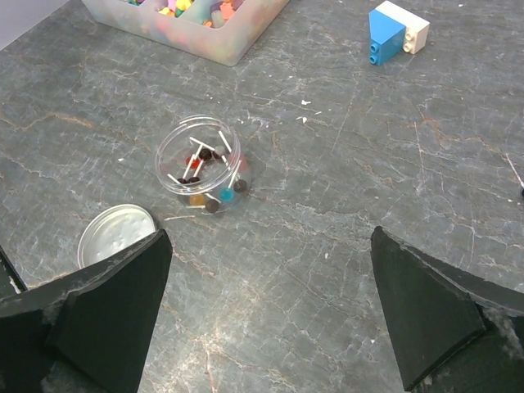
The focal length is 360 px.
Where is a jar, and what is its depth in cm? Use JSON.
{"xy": [201, 164], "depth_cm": 38.3}
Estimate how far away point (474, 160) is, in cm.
33.5
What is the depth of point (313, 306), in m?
0.302
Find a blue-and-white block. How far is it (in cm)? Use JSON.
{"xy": [386, 29], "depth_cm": 39.1}
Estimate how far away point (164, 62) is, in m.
0.486
